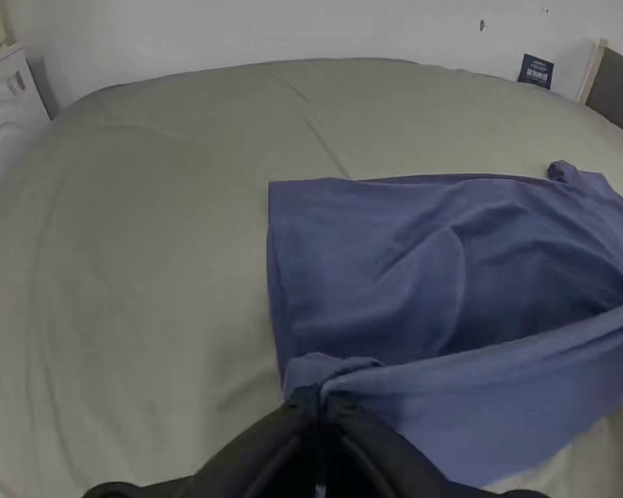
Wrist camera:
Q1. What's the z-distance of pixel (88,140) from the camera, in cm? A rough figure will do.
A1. The camera is 48 cm from pixel (88,140).

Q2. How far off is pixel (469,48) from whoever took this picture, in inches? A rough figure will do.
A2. Somewhere near 31 in.

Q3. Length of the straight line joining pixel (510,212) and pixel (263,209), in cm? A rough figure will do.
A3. 27 cm

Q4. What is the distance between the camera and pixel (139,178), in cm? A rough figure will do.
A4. That's 36 cm.

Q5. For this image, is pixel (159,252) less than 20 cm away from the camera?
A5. no

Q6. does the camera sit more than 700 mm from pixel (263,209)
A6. no

